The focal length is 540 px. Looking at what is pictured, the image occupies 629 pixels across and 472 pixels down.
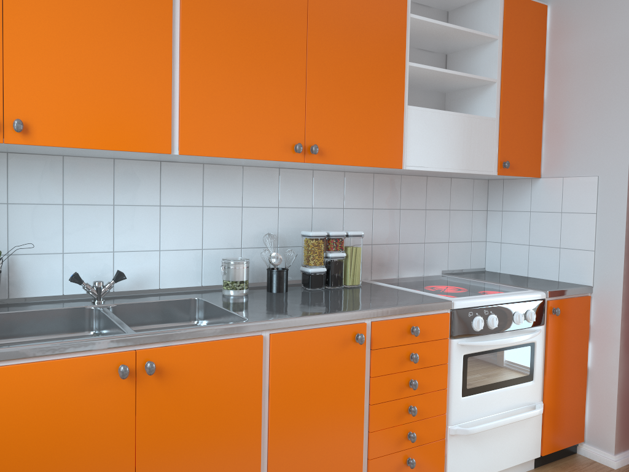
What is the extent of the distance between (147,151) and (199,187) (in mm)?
495

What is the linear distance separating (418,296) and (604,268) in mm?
1063

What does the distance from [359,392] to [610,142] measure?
1.77m

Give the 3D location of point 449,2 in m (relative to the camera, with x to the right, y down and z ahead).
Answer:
(0.81, -1.21, 2.90)

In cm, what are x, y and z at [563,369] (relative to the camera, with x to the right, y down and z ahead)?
(129, 67, 264)

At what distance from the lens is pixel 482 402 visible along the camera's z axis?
235cm

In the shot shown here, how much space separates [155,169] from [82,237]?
0.40 m

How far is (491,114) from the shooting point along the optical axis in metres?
2.79

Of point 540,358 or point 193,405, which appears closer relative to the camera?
point 193,405

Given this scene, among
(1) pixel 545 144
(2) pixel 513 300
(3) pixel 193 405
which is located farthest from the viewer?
(1) pixel 545 144

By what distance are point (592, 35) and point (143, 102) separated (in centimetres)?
224

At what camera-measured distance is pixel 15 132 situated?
5.44ft

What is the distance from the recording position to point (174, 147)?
193 cm

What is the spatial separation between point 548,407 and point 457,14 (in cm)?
209

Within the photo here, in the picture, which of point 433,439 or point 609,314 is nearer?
point 433,439

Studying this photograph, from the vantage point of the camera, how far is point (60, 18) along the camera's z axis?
5.60ft

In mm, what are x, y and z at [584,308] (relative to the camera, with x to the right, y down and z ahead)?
(1420, 388, 2699)

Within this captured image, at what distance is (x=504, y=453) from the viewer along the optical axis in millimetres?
2442

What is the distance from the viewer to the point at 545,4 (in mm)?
2925

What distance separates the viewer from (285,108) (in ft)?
7.00

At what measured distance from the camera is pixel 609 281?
2659 mm

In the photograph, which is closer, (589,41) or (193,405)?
(193,405)

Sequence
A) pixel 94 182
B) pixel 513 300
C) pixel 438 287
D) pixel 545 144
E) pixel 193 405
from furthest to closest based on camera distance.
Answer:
pixel 545 144
pixel 438 287
pixel 513 300
pixel 94 182
pixel 193 405
